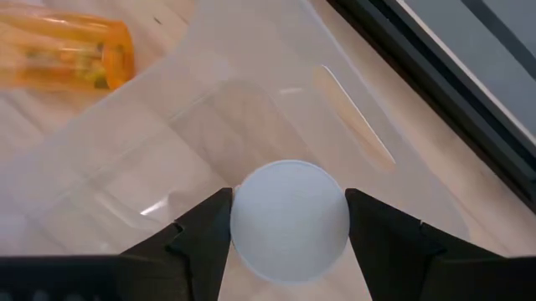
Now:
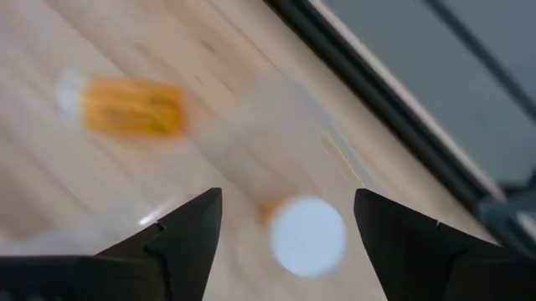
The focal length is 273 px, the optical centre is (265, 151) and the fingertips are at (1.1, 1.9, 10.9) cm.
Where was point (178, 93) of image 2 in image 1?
[124, 31]
